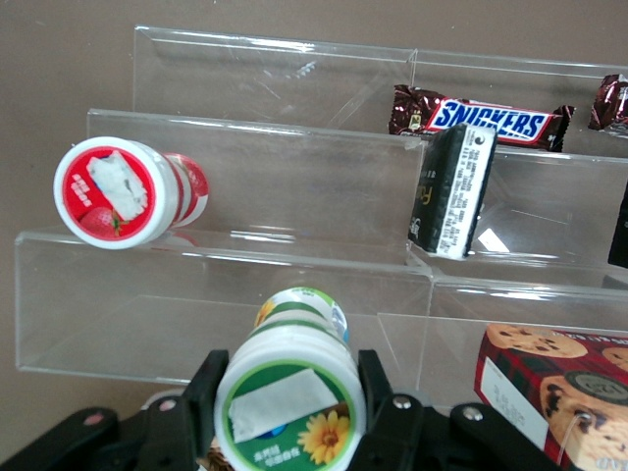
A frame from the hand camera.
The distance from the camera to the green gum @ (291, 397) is 128 mm.
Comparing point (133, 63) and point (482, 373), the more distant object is point (133, 63).
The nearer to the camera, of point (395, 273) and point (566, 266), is point (395, 273).
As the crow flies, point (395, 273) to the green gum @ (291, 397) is 104 mm.
